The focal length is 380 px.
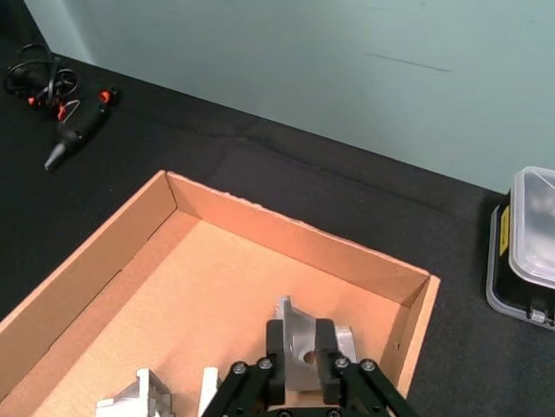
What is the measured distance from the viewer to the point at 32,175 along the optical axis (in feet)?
1.095

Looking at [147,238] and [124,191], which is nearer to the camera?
[147,238]

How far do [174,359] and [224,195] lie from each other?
109 mm

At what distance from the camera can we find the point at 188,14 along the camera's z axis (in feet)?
2.258

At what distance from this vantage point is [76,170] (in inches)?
13.29

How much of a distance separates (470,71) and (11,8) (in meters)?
0.873

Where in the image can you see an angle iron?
(296, 342)

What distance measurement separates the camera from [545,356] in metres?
0.226

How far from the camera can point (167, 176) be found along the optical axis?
277mm

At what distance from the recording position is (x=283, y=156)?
34.3cm

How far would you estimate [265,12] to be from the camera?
0.604 m

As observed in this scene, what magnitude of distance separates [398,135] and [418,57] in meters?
0.142

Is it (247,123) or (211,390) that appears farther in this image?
(247,123)

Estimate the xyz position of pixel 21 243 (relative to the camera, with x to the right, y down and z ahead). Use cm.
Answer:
(-19.8, 2.7, 28.5)

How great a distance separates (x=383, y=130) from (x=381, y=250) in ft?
1.382

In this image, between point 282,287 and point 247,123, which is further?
point 247,123

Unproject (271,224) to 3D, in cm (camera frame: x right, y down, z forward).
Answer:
(-0.4, 1.1, 25.7)

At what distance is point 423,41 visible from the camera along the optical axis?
0.513m
